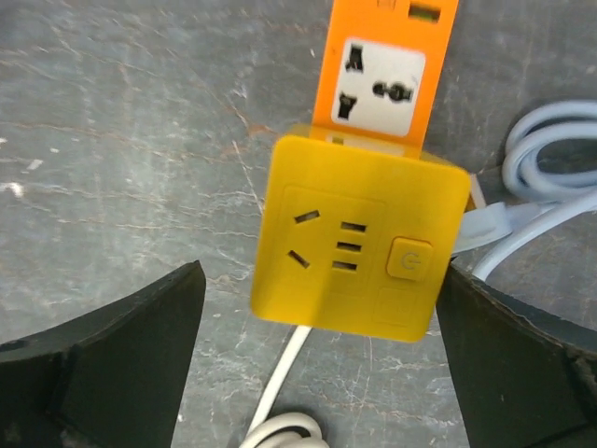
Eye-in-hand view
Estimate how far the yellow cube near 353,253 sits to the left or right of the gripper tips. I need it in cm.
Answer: 1.1 cm right.
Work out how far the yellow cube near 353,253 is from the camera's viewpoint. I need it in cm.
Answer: 12.2 cm.
